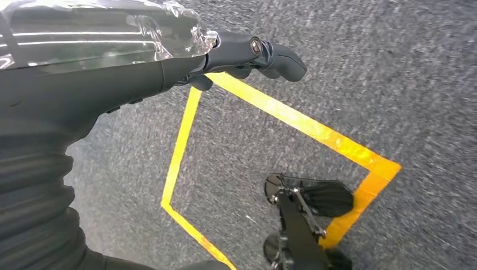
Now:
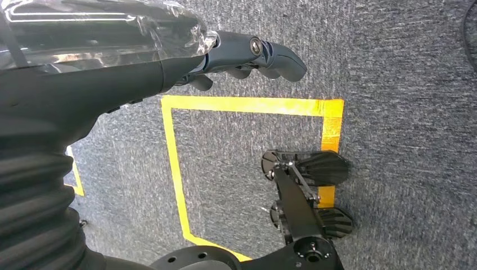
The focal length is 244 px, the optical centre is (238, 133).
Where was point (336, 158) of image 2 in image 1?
[342, 190]
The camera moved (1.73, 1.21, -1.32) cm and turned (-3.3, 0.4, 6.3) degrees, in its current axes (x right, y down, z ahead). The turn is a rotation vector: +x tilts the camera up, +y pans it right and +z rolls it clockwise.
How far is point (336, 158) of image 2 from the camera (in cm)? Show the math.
Match in image 1: (342, 190)
Lens distortion: small
Corrected for the turn = (342, 190) rotated by (3.3, -0.4, -6.3) degrees = (344, 164)
Disparity in x = 344 − 336 = 8 px, too small to triangulate
Depth ≈ 64.4 cm
